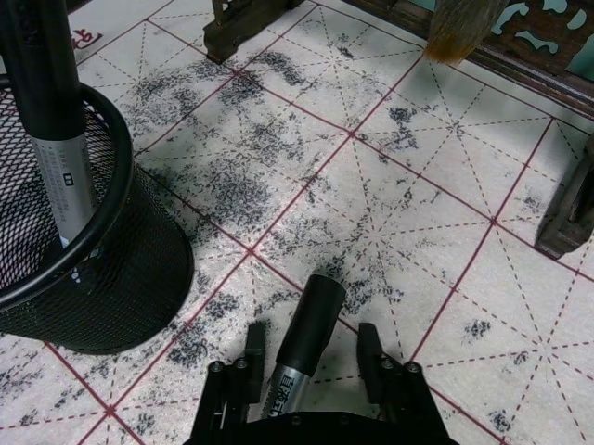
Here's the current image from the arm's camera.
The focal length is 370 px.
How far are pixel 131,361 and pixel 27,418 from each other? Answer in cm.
4.9 centimetres.
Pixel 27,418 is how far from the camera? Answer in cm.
16.5 centimetres.
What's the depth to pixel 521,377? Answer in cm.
17.2 centimetres.
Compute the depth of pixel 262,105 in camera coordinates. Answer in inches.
9.7 inches.
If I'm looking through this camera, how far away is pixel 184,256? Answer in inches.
7.4 inches.
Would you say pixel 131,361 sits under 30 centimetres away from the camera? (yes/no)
Yes.
